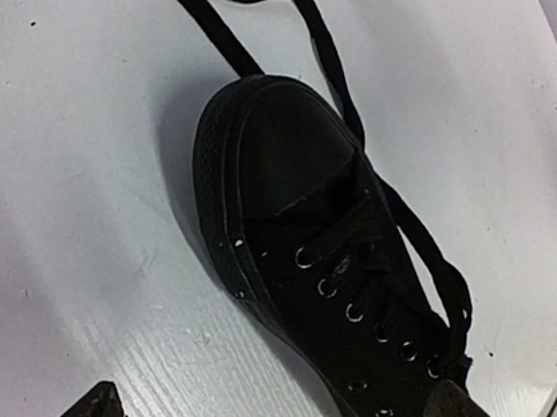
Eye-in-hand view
distance camera the table at <64, 301>
Give it in cm. Answer: roughly 15.9 cm
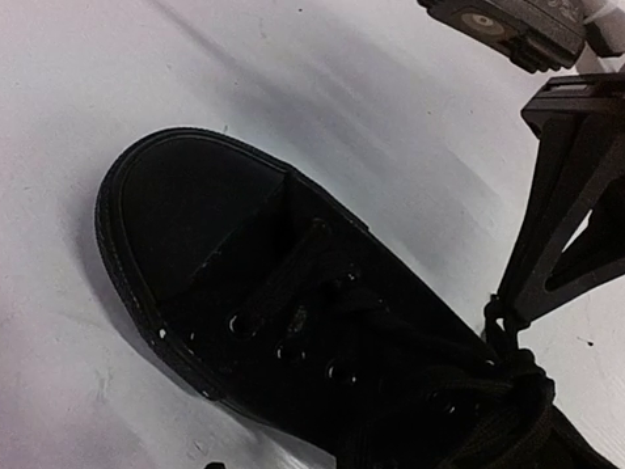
distance camera the shoe at <270, 303>
Give it in cm. Answer: roughly 13.0 cm
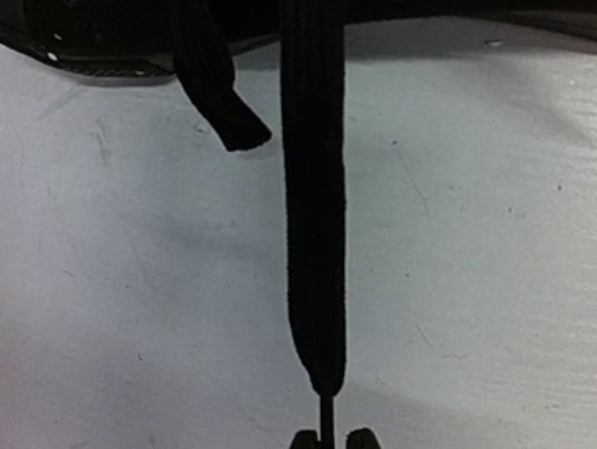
distance camera the point at <21, 279>
Give it in cm. Answer: roughly 19.7 cm
